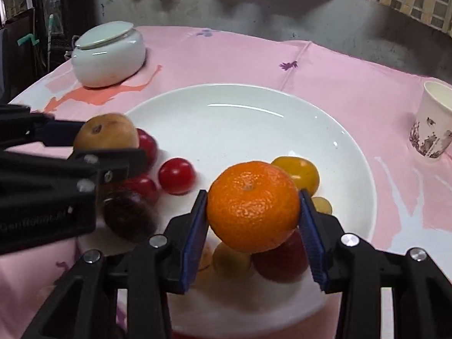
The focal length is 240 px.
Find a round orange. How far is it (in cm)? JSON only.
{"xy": [252, 201], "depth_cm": 9.8}
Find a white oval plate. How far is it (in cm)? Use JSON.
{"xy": [218, 126], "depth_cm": 26.0}
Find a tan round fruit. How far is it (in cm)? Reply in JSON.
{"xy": [107, 130], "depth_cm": 12.2}
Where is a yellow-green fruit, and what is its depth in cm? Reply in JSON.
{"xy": [231, 264], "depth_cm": 13.2}
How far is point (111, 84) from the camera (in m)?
0.33
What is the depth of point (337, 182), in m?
0.20
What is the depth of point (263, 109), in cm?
27.1
